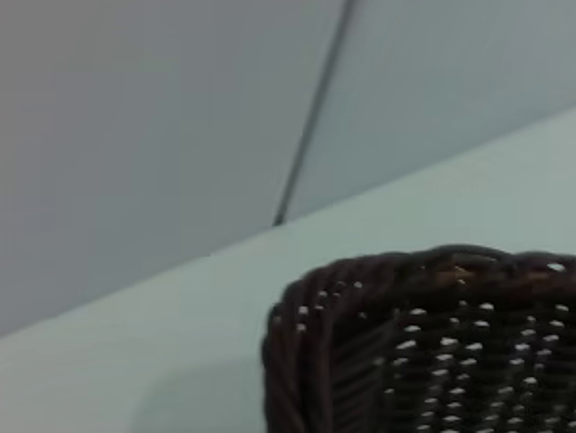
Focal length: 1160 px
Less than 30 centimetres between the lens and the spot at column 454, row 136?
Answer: no
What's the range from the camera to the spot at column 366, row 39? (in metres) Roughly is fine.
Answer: 0.45 metres
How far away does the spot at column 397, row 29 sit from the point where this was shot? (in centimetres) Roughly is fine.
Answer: 46 centimetres
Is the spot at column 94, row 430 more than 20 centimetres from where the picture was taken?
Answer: yes
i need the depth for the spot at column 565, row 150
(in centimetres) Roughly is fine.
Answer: 60 centimetres
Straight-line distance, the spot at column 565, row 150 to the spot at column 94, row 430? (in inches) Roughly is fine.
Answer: 12 inches
